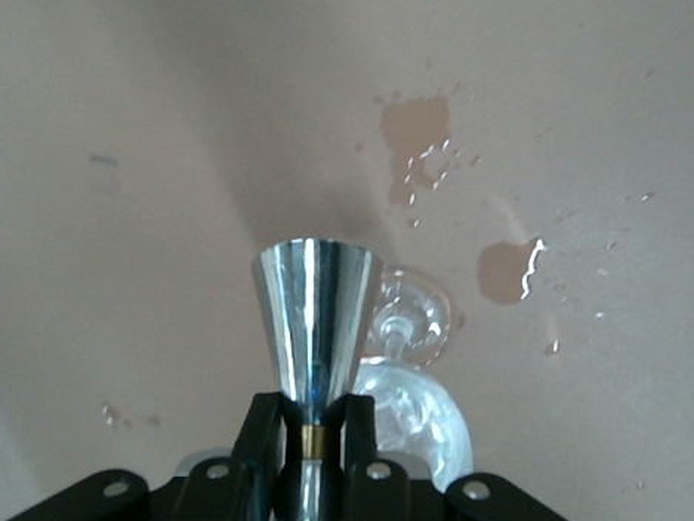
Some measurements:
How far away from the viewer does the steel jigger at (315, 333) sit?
The steel jigger at (315, 333) sits about 157 millimetres away.

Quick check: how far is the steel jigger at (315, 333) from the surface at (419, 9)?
225 millimetres or so.

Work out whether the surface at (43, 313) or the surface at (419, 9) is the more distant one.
The surface at (43, 313) sits farther back.

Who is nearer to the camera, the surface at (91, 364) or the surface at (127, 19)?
Closer: the surface at (127, 19)

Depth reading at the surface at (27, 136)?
Depth: 368 millimetres.

